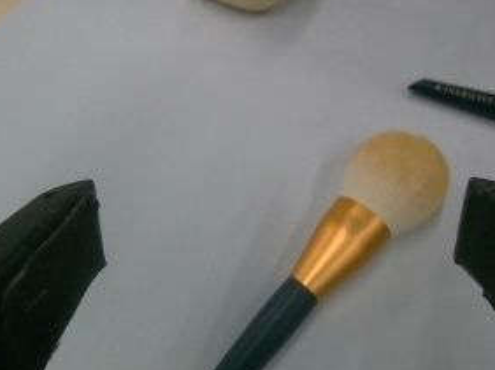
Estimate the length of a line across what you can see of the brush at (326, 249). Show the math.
True size ≈ 12.7 cm
Edges: (237, 339), (432, 144)
Apparent size = √((432 − 237)² + (339 − 144)²) = 276 px
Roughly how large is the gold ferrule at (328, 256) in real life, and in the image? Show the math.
True size ≈ 4.4 cm
Edges: (304, 283), (370, 211)
Apparent size = √((370 − 304)² + (283 − 211)²) = 98 px
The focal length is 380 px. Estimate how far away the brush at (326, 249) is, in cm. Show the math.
Distance from the camera = focal length × true size ÷ apparent size = 380 × 12.7 ÷ 276 = 17.5 cm
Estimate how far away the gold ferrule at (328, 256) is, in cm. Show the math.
Distance from the camera = focal length × true size ÷ apparent size = 380 × 4.4 ÷ 98 = 17.1 cm
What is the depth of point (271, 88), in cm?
24.3
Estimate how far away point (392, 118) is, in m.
0.225
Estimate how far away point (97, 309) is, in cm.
17.8
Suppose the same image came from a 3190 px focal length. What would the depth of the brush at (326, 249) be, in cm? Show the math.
Distance from the camera = focal length × true size ÷ apparent size = 3190 × 12.7 ÷ 276 = 146.8 cm
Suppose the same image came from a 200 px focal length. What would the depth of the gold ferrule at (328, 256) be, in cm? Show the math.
Distance from the camera = focal length × true size ÷ apparent size = 200 × 4.4 ÷ 98 = 9.0 cm
